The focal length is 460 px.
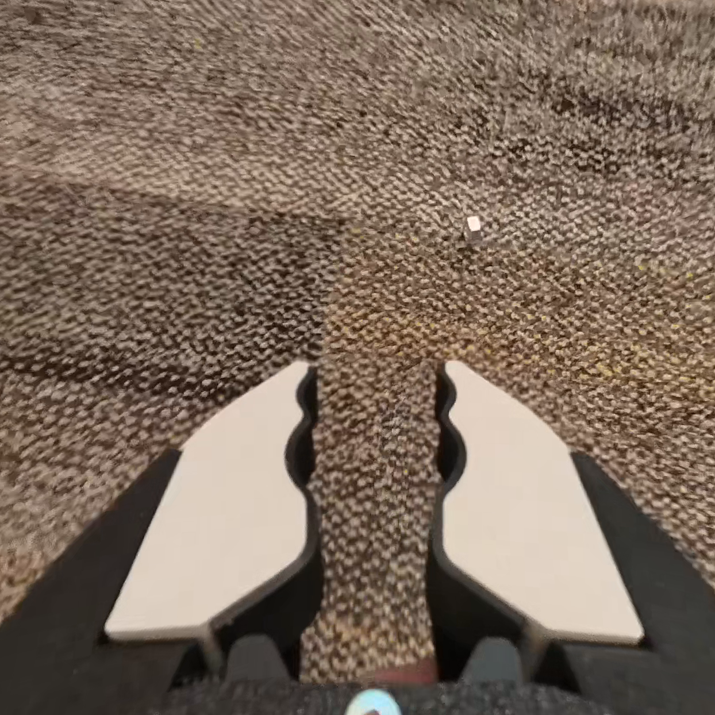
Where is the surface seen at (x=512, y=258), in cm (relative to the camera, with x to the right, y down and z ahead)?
(10.7, -6.5, 31.8)

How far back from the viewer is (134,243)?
0.34 m

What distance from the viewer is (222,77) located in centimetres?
38.3

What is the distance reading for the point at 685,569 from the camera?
0.07 meters

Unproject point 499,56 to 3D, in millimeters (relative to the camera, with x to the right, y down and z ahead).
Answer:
(111, -229, 377)

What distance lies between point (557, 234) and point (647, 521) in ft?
0.94

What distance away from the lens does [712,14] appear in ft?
1.24

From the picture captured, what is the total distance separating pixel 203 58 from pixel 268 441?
0.40m

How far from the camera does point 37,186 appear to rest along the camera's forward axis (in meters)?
0.36

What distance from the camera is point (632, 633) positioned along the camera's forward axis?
0.06 m

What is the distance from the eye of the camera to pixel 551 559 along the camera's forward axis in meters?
0.07

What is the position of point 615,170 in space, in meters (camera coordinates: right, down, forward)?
(0.185, -0.131, 0.336)

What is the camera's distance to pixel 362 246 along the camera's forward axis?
327mm

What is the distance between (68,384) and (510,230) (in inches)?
12.20

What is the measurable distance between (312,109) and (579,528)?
37.1 centimetres

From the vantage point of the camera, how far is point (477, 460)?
8.8 cm
